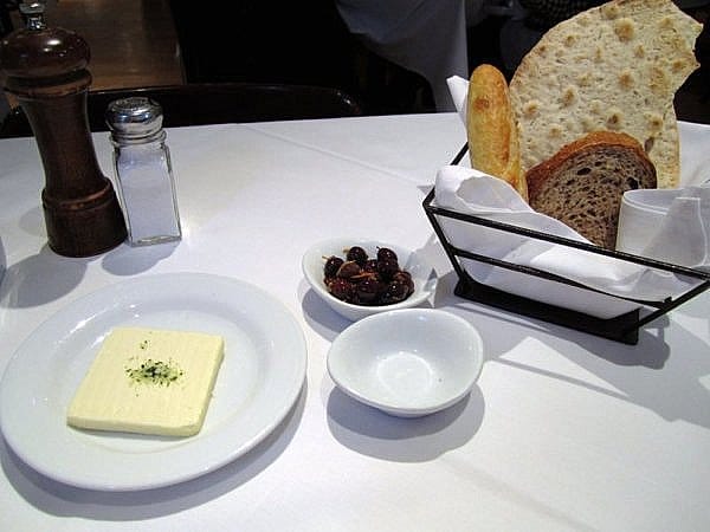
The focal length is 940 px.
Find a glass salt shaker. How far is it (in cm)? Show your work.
Location: (143, 170)
Edge pixels: (130, 98), (156, 242)
Apparent size = sqrt((156 - 130)**2 + (242 - 98)**2) = 146 px
Actual size ~ 11.5 cm
Depth = focal length * actual size / apparent size = 940 * 11.5 / 146 = 74.0 cm
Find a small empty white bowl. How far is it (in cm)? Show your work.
Location: (407, 361)
Edge pixels: (328, 364), (482, 357)
Apparent size = sqrt((482 - 328)**2 + (364 - 357)**2) = 154 px
Actual size ~ 10.2 cm
Depth = focal length * actual size / apparent size = 940 * 10.2 / 154 = 62.3 cm
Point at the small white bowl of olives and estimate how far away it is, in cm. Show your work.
Location: (367, 276)
Edge pixels: (303, 268), (436, 284)
Apparent size = sqrt((436 - 303)**2 + (284 - 268)**2) = 134 px
Actual size ~ 9.7 cm
Depth = focal length * actual size / apparent size = 940 * 9.7 / 134 = 68.0 cm
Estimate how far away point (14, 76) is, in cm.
66.2
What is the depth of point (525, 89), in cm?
73.8
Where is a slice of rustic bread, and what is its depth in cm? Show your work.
Location: (591, 183)
Edge pixels: (540, 212), (644, 153)
Apparent size = sqrt((644 - 540)**2 + (212 - 153)**2) = 120 px
Actual size ~ 8.8 cm
Depth = focal length * actual size / apparent size = 940 * 8.8 / 120 = 68.9 cm
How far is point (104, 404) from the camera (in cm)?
58.1
